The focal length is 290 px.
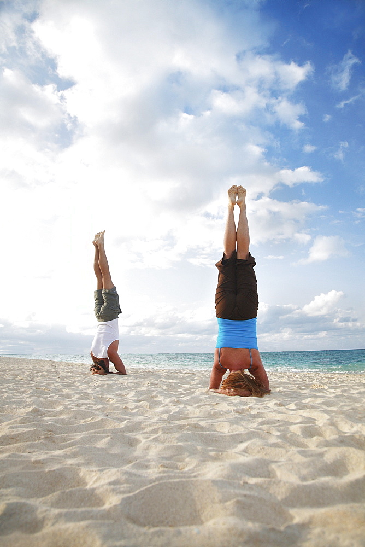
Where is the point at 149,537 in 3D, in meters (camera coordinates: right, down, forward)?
(-0.11, 0.91, 1.00)

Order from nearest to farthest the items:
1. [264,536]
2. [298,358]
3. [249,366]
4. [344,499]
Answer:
[264,536] → [344,499] → [249,366] → [298,358]

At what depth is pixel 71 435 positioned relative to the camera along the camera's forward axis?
2045mm

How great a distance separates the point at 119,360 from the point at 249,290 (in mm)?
3497

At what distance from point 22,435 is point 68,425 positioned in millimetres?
342

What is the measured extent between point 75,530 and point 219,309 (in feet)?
9.66

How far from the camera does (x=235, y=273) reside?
150 inches

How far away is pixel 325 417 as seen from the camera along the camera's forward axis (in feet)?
7.89

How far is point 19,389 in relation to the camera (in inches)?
152

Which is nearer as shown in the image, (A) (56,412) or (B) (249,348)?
(A) (56,412)

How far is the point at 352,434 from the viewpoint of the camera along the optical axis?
1.93 meters

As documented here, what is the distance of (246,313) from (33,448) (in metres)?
2.63

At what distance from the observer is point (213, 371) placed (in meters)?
3.88

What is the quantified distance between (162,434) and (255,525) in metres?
1.06

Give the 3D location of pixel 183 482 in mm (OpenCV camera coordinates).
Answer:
(4, 953, 1325)

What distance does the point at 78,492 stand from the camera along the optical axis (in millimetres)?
1289

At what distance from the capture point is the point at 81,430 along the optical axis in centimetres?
215

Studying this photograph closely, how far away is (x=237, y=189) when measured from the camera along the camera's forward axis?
4.11 meters

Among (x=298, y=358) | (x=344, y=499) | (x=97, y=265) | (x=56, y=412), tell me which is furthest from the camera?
(x=298, y=358)

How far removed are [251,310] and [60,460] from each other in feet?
8.76

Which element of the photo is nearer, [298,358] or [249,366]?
[249,366]

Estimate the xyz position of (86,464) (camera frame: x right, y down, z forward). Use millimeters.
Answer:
(-516, 1025, 1564)

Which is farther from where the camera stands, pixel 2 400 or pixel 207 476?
pixel 2 400
